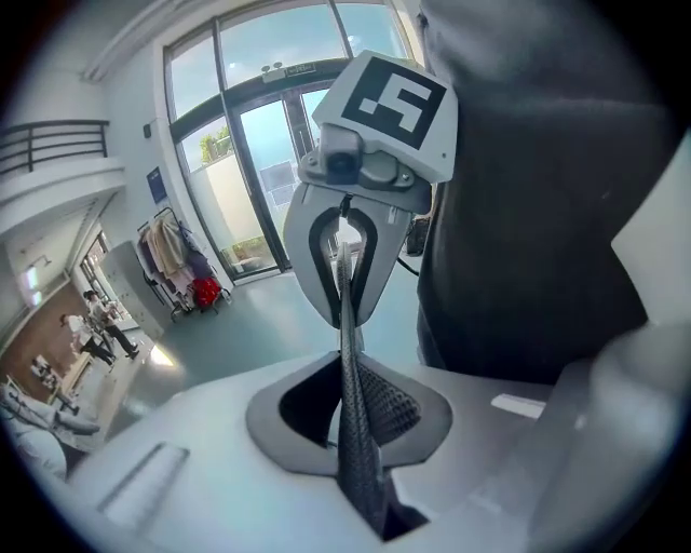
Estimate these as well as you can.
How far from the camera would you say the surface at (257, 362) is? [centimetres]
roughly 124.1 centimetres
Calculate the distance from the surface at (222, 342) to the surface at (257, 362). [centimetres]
roughly 59.5 centimetres
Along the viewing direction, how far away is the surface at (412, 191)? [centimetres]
roughly 10.5 centimetres
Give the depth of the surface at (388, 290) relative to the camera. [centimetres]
roughly 174.7 centimetres
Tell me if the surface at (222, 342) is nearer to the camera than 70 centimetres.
no
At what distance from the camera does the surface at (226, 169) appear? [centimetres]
roughly 166.4 centimetres
